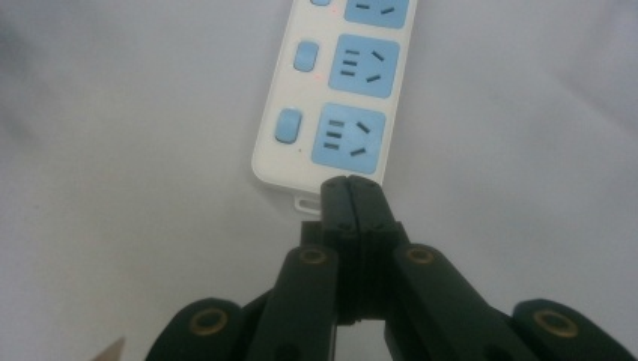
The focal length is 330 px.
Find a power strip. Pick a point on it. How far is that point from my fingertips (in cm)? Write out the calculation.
Where the fingertips would meet: at (344, 199), depth ≈ 11.2 cm
Power strip: at (324, 137), depth ≈ 17.6 cm
Forward = object depth − fingertip depth = 17.6 − 11.2 = 6.4 cm
Right of the fingertips ≈ -0.6 cm
Down from the fingertips ≈ -2.9 cm
Straight-line distance = √(forward² + right² + down²) = √(6.4² + (-0.6)² + (-2.9)²) = 7.1 cm
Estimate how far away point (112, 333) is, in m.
0.192
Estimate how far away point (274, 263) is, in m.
0.194
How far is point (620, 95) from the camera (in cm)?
19.9
